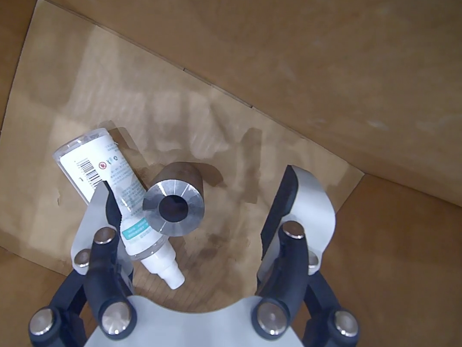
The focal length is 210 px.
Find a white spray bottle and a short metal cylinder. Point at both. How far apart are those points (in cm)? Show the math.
White spray bottle: at (95, 167), depth ≈ 13.4 cm
Short metal cylinder: at (173, 208), depth ≈ 13.3 cm
Difference in the image plane ≈ 5.7 cm
Depth difference = 13.4 - 13.3 = 0.1 cm
Total distance = sqrt(difference in the image plane^2 + depth difference^2) = sqrt(5.7^2 + 0.1^2) = 5.7 cm
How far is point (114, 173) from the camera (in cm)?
14.0
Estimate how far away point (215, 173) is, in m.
0.175
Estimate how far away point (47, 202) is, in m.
0.177
